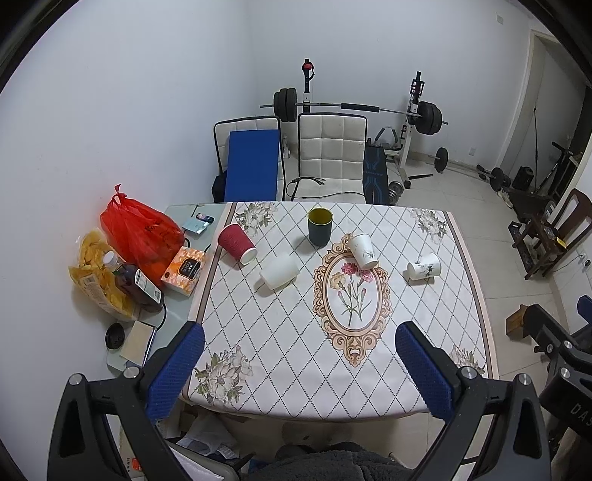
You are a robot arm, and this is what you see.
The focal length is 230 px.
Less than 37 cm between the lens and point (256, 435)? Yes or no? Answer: No.
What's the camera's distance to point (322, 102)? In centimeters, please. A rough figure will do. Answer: 208 cm.
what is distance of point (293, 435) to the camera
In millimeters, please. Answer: 843 mm.
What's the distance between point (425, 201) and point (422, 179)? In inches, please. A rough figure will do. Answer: 16 in.
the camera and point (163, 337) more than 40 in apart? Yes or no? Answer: No.
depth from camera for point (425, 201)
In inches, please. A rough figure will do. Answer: 78 in.
